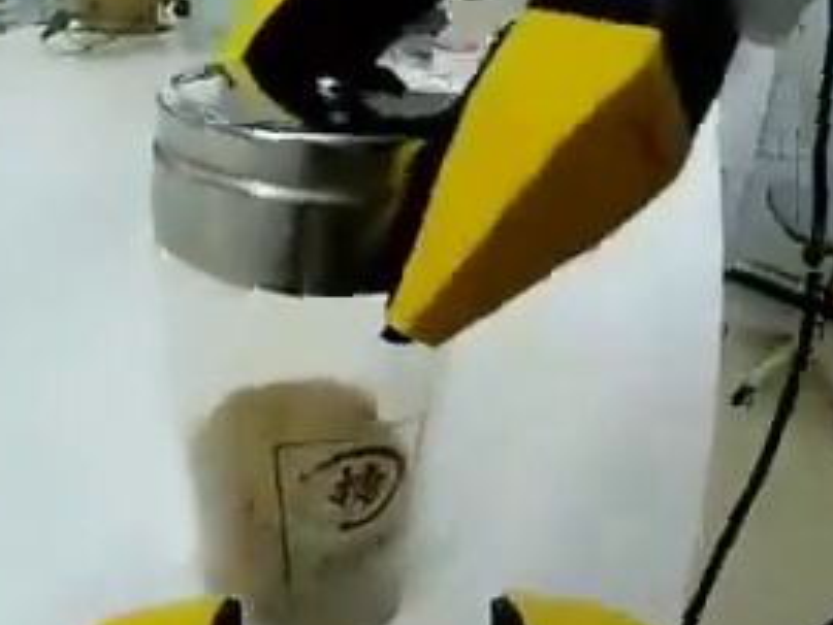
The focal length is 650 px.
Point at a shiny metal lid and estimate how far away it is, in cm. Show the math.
Position in the image: (274, 205)
Endpoints: (262, 287), (285, 118)
Apparent size = √((285 - 262)² + (287 - 118)²) = 171 px
True size ≈ 2.4 cm
Distance = focal length × true size / apparent size = 650 × 2.4 / 171 = 9.1 cm
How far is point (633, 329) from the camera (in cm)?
28.1
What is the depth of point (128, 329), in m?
0.25
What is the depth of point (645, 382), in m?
0.24
